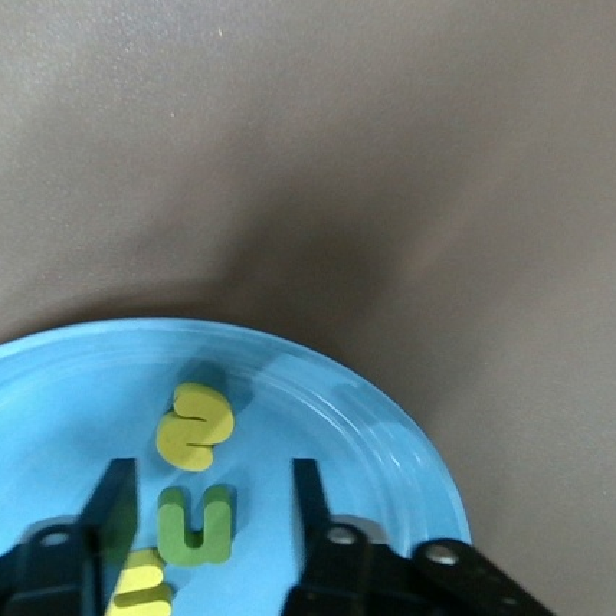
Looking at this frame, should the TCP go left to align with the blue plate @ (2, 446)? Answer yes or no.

Yes

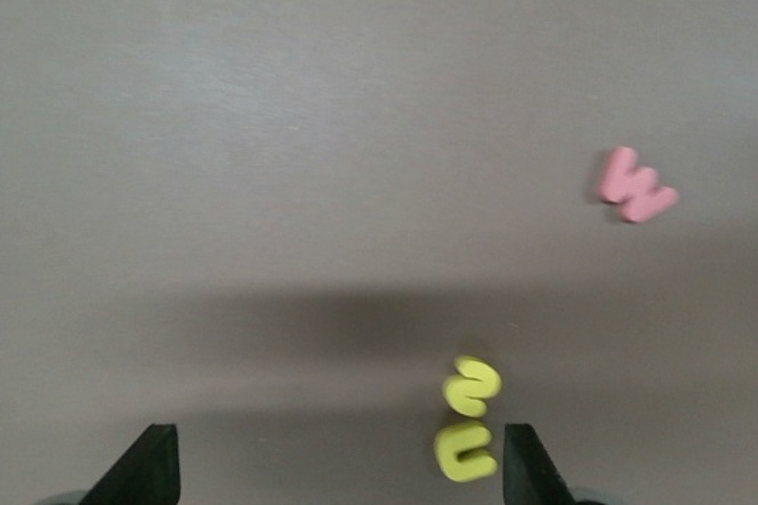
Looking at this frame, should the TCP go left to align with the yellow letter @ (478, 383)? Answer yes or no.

No

